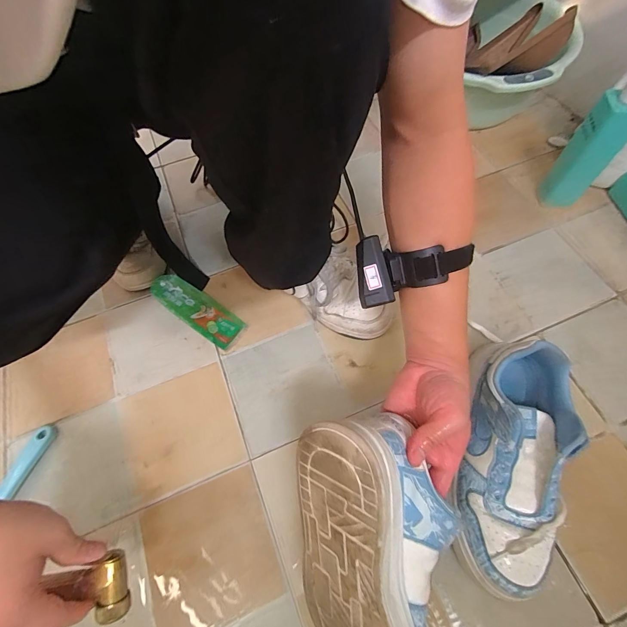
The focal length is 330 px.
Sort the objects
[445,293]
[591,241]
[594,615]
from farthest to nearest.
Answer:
1. [591,241]
2. [594,615]
3. [445,293]

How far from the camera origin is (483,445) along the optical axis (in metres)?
0.379

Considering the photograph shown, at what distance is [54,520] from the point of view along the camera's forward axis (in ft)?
0.926

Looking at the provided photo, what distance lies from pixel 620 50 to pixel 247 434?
40.20 inches

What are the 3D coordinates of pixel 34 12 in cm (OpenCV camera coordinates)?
(-12.2, -13.1, 14.5)

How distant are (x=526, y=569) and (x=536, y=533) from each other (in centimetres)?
3.6

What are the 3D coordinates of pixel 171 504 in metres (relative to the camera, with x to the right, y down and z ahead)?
(-0.179, 0.241, 0.420)

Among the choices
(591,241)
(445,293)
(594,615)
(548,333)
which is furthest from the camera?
(591,241)

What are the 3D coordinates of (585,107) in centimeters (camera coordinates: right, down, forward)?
(59.4, -45.0, 72.6)

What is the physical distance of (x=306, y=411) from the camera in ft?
1.495

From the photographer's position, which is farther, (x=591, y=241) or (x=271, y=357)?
(x=591, y=241)

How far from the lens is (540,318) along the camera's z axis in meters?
0.519

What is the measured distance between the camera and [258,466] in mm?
432

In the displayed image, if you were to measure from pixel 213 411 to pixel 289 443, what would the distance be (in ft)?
0.388

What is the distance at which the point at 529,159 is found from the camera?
664 mm

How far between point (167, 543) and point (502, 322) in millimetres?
548

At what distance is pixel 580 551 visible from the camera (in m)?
0.397

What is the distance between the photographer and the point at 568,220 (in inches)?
23.14

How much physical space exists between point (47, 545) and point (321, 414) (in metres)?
0.296

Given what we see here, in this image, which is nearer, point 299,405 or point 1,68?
point 1,68

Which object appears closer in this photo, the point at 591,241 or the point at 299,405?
the point at 299,405

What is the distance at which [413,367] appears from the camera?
0.347 m

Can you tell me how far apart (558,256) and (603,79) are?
17.70 inches
